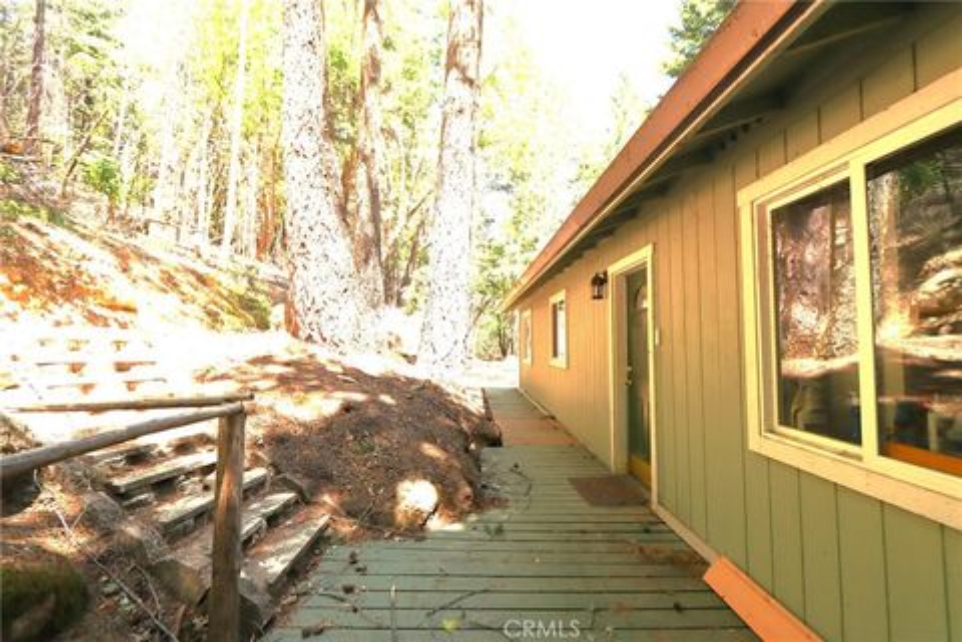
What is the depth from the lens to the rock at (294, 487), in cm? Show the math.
Opposite edges: (276, 474), (311, 500)
Real size across the line of sight ≈ 30.6 cm
Apparent size = √((311 − 276)² + (500 − 474)²) = 44 px
Focal length ≈ 560 px
Distance from the camera = focal length × real size / apparent size = 560 × 30.6 / 44 = 389.5 cm
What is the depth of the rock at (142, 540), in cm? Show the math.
Opposite edges: (121, 521), (160, 559)
Real size across the line of sight ≈ 24.5 cm
Apparent size = √((160 − 121)² + (559 − 521)²) = 54 px
Distance from the camera = focal length × real size / apparent size = 560 × 24.5 / 54 = 254.1 cm
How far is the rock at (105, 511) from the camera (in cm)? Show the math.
Opposite edges: (82, 512), (124, 512)
Real size across the line of sight ≈ 19.1 cm
Apparent size = 124 − 82 = 42 px
Distance from the camera = focal length × real size / apparent size = 560 × 19.1 / 42 = 254.7 cm
